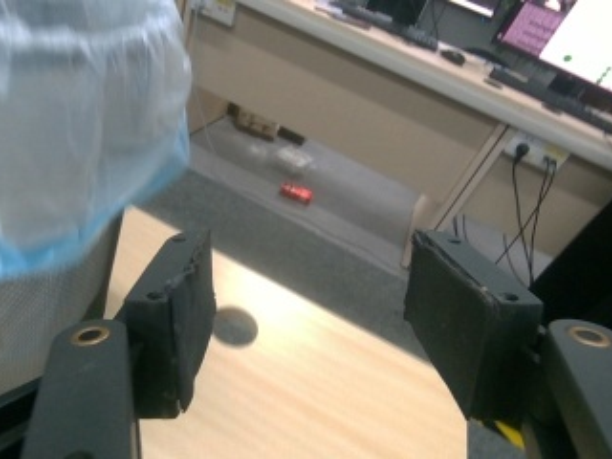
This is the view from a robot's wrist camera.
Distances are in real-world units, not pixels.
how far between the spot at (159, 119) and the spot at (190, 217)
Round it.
137 centimetres

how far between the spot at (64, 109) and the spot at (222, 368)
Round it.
28 centimetres

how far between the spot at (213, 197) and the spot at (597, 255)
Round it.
127 centimetres

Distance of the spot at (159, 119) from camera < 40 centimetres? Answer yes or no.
Yes

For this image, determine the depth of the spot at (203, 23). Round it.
143 centimetres

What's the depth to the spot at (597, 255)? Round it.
121 centimetres

